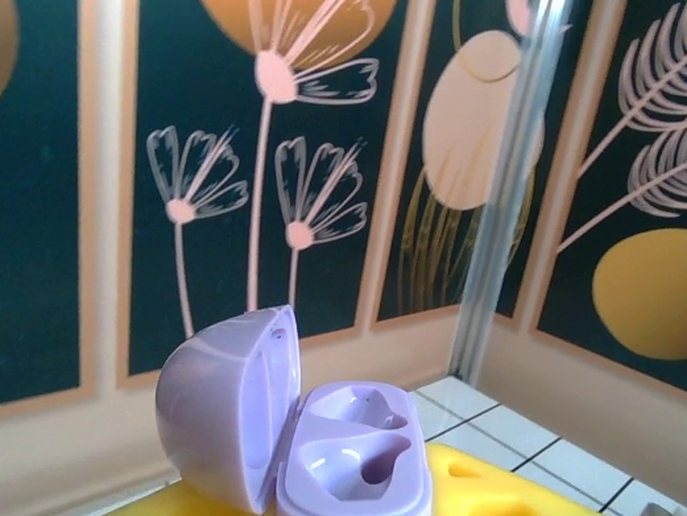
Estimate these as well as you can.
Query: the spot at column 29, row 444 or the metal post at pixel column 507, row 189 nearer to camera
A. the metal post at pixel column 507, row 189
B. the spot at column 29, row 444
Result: B
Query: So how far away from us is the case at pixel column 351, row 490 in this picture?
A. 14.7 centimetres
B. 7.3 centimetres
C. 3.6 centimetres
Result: B
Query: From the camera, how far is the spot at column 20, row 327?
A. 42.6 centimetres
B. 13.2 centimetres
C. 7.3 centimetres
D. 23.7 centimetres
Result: A
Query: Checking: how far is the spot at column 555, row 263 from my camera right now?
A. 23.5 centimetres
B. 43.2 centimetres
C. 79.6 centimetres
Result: C
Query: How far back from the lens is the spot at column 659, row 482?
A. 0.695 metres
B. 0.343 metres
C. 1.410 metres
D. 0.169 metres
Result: A
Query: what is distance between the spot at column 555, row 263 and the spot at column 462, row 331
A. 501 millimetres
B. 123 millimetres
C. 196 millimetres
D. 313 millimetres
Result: C
